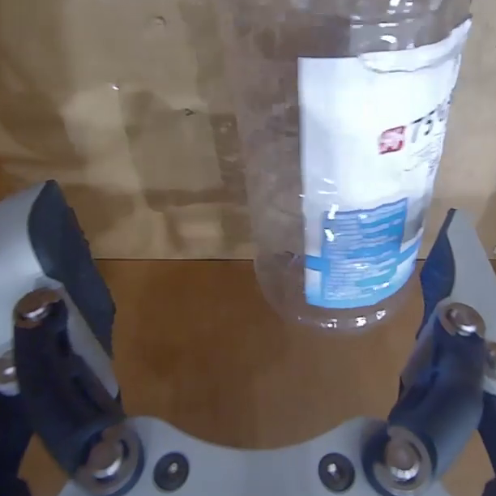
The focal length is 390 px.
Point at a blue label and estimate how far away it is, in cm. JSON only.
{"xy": [360, 264], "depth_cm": 12.2}
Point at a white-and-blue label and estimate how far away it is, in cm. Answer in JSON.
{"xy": [374, 118], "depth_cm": 9.3}
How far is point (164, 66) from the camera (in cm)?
14.1
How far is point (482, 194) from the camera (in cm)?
19.8
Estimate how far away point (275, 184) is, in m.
0.114
